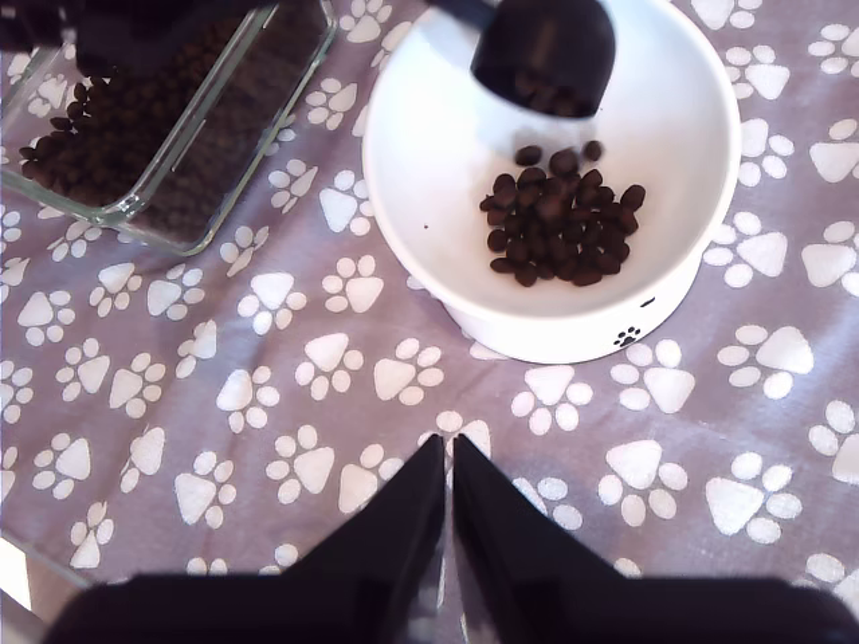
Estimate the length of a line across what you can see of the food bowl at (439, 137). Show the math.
Actual size ≈ 12.6 cm
Opposite edges: (370, 193), (736, 173)
Size in the image = √((736 - 370)² + (193 - 173)²) = 367 px
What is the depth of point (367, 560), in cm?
8.1
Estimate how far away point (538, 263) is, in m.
0.238
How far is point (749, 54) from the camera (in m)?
0.286
